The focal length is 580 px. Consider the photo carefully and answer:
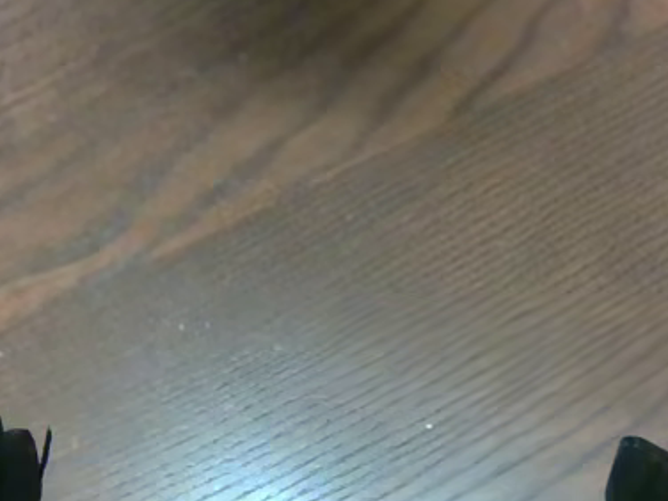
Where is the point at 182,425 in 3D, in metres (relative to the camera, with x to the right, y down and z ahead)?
(-0.066, 0.076, 0.246)

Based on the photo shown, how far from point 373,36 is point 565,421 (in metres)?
0.183

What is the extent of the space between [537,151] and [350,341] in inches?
4.41

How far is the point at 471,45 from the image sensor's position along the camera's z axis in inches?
9.59

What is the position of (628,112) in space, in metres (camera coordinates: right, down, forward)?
(0.123, -0.058, 0.245)

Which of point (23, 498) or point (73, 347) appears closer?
point (23, 498)

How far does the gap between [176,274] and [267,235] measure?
0.139 ft

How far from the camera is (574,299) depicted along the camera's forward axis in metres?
0.246

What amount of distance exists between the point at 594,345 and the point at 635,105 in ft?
0.336

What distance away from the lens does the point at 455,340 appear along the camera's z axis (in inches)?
9.69

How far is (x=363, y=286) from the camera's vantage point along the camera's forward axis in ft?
0.805

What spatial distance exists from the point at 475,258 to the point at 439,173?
0.039 metres

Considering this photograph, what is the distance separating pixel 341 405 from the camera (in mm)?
246

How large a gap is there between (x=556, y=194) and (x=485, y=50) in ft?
0.220

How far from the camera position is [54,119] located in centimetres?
24.3

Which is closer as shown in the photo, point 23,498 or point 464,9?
point 23,498

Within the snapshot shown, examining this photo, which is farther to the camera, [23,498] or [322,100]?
[322,100]

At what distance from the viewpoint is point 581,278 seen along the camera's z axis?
246mm

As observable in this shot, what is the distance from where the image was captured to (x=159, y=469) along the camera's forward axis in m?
0.246

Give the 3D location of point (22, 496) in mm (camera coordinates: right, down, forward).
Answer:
(-49, 39, 88)

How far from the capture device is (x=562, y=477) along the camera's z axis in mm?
248
